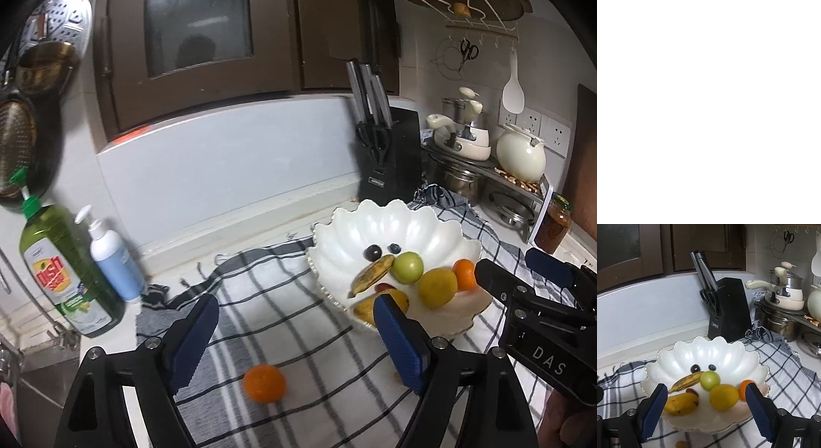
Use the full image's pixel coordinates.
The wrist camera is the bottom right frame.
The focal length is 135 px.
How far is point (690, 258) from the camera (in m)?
0.443
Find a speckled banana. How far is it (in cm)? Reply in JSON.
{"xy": [686, 381], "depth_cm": 30.6}
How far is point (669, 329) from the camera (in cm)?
49.3
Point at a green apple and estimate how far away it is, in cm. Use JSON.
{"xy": [709, 378], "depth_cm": 29.5}
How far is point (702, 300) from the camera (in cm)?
49.3
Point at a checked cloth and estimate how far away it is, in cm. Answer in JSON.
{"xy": [802, 395], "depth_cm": 27.3}
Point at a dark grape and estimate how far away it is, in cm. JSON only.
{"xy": [695, 368], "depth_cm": 35.5}
